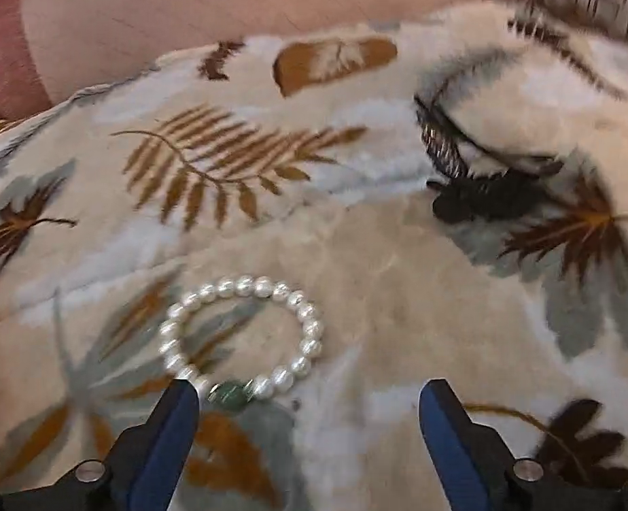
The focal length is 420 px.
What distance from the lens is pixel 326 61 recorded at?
0.360 m

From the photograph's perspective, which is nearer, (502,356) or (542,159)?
(502,356)

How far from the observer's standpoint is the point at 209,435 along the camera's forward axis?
14.6cm

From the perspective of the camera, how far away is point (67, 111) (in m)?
0.356

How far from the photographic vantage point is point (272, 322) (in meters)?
0.180

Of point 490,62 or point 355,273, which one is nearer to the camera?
point 355,273

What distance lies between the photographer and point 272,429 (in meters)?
0.147

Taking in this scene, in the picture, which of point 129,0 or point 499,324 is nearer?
point 499,324

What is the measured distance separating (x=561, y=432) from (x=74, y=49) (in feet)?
1.850

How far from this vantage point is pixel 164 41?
1.414 ft

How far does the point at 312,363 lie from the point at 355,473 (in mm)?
48

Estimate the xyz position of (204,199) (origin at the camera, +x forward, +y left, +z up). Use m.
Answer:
(0.237, 0.063, 0.033)

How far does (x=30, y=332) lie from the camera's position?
0.178 m

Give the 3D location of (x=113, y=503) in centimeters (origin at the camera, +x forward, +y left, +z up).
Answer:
(6.4, 4.0, -4.8)

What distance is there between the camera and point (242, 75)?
0.354 m

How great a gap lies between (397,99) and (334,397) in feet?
0.780

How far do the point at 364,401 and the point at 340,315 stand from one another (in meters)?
0.041
